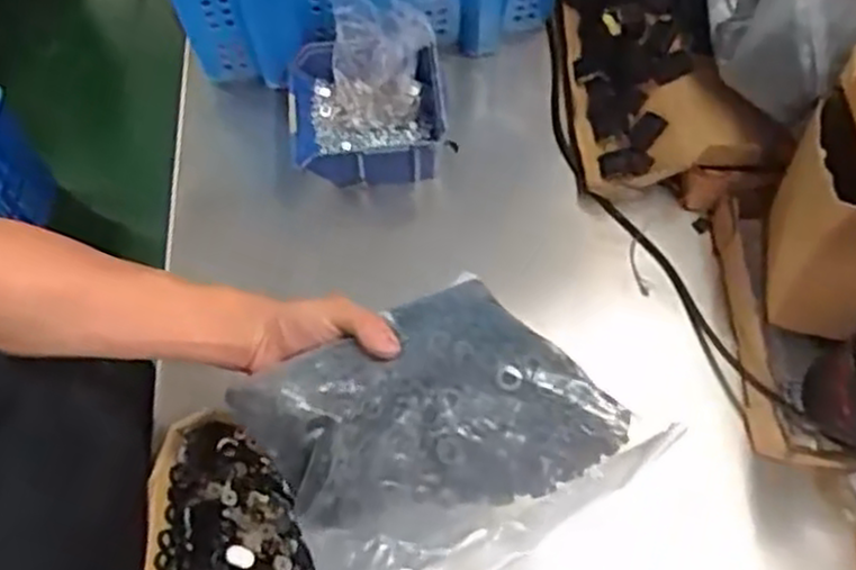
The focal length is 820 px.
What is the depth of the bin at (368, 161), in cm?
76.0
